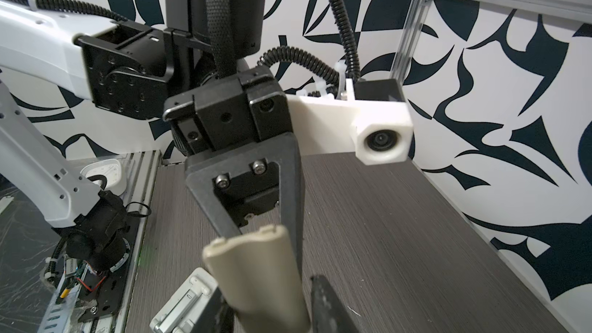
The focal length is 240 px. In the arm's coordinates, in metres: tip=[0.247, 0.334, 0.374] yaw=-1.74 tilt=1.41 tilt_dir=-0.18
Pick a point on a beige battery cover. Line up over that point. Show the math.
Beige battery cover: pixel (250, 261)
Spot straight below the gripper: (272, 286)
Gap right in the picture ≈ -0.007 m
Gap up in the picture ≈ -0.007 m (measured in the arm's xy plane; from this camera angle, the point appears above the landing spot)
Picture right, in the arm's axes = (cos(yaw), sin(yaw)) = (cos(-1.74), sin(-1.74)) = (-0.168, -0.986)
Picture up, in the arm's axes = (-sin(yaw), cos(yaw)) = (0.986, -0.168)
Move = gap right * picture right + gap up * picture up = -0.007 * (-0.168, -0.986) + (-0.007) * (0.986, -0.168) = (-0.006, 0.008) m
New position = tip + move = (0.247, 0.334) + (-0.006, 0.008) = (0.241, 0.342) m
Distance to move = sqrt((-0.006)^2 + 0.008^2) = 0.010 m
Already lined up (within 0.02 m)? 0.010 < 0.02, so yes
